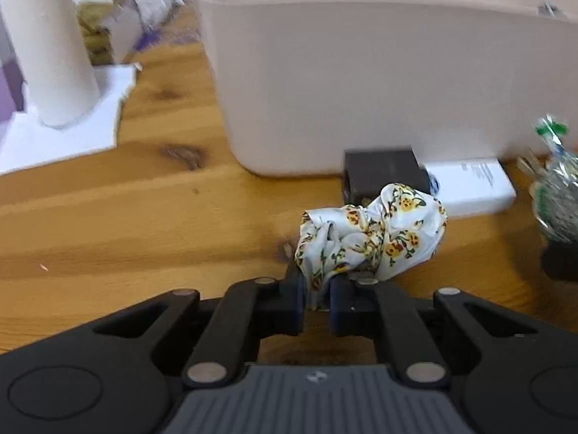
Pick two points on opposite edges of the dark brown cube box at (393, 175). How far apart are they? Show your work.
Real span ≈ 4.7 cm
Endpoints: (343, 179), (428, 173)
Span in pixels = √((428 - 343)² + (179 - 173)²) = 85 px
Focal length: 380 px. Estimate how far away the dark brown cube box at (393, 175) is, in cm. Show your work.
Distance = focal length · real span / span in pixels = 380 · 4.7 / 85 = 21.0 cm
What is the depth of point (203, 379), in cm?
5.8
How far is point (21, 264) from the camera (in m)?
0.181
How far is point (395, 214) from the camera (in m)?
0.160
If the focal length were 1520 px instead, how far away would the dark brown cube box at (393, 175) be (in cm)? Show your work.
Distance = focal length · real span / span in pixels = 1520 · 4.7 / 85 = 84.0 cm
